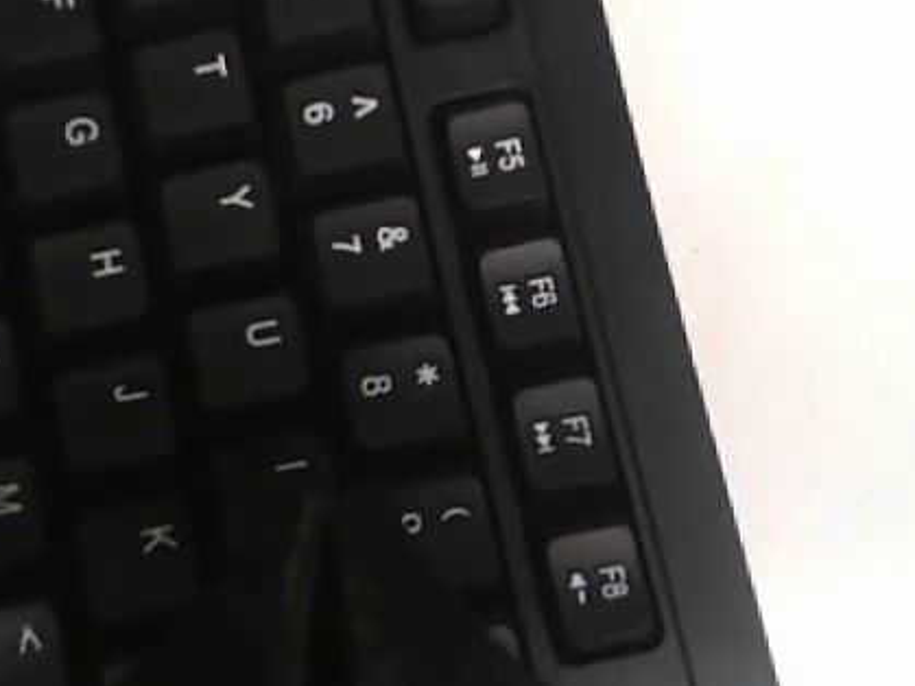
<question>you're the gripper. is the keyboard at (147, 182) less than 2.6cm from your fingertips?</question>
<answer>no</answer>
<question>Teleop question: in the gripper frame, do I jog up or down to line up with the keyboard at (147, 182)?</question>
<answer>up</answer>
